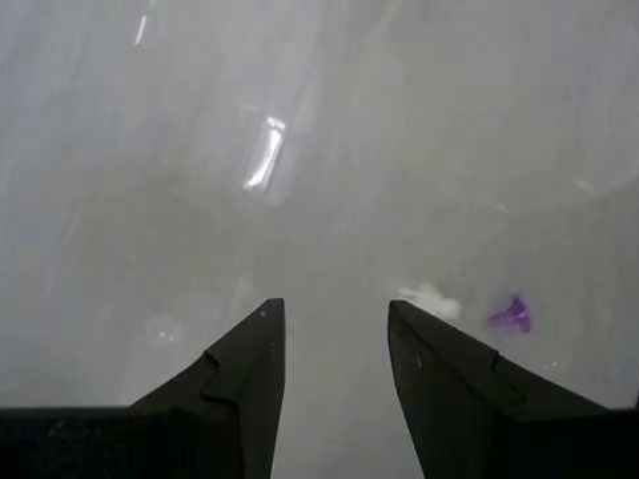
Range to the surface at (300, 87)? Tell me briefly.
I'd say 204 mm.
Could you estimate how far the surface at (226, 65) is from the camera? Tell me briefly.
The camera is 193 mm from the surface at (226, 65).
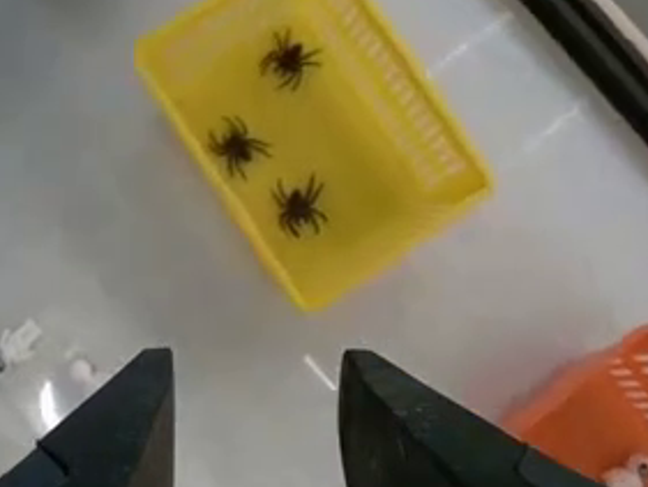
Range to the surface at (201, 310)? Tell me briefly.
I'd say 394 mm.
Could you estimate how far the surface at (84, 40) is from the camera? Tell me briefly.
The camera is 402 mm from the surface at (84, 40).
